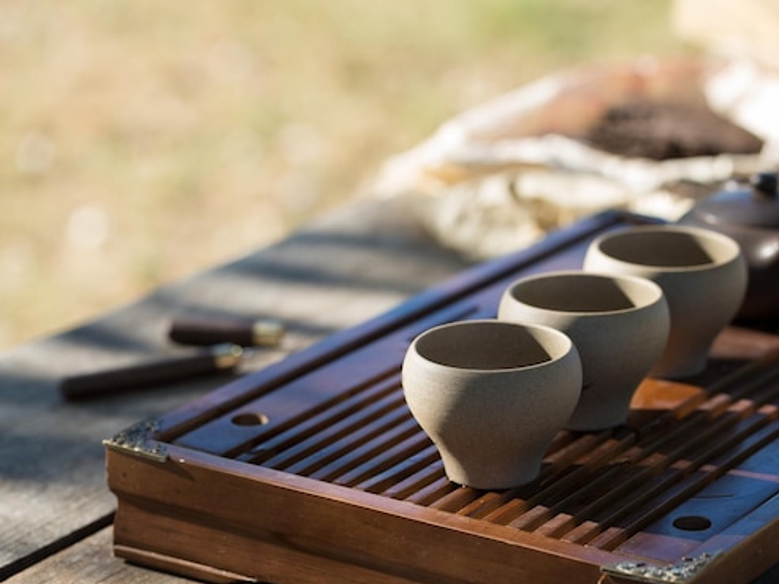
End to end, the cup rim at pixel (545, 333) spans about 60mm.
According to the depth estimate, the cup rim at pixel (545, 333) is 931mm from the camera.
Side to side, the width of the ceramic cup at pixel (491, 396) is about 63mm.
